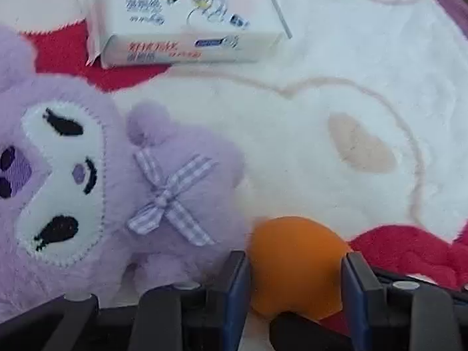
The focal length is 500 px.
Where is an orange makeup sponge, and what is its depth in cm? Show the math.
Location: (295, 255)
Opposite edges: (294, 311), (301, 217)
Size in the image = √((301 - 294)² + (311 - 217)²) = 94 px
True size ≈ 3.1 cm
Depth = focal length · true size / size in the image = 500 · 3.1 / 94 = 16.5 cm
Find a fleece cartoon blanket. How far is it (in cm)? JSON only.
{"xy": [373, 126], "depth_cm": 24.4}
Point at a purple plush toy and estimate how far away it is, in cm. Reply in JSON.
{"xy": [66, 195], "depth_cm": 12.9}
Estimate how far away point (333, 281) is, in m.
0.15
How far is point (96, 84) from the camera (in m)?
0.19
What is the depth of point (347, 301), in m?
0.13
